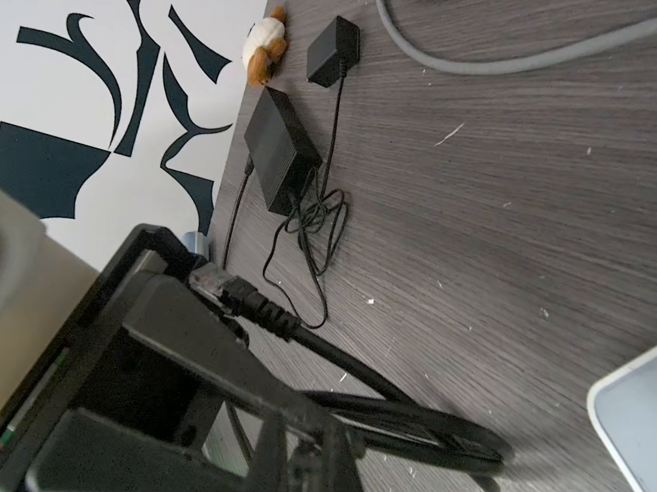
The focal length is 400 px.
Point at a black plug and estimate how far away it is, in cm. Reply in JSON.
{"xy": [335, 51], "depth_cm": 34.3}
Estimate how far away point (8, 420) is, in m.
0.122
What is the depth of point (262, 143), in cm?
44.0
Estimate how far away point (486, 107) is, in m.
0.231
